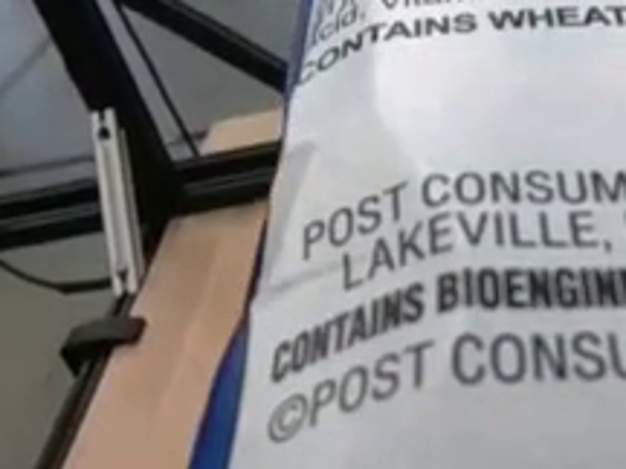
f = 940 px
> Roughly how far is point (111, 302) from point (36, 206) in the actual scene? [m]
0.194
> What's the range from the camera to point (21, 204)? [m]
0.955
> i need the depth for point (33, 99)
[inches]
159.5
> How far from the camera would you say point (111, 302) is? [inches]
31.3
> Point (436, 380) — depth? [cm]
6.1
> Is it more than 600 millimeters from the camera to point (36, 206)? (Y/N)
Y
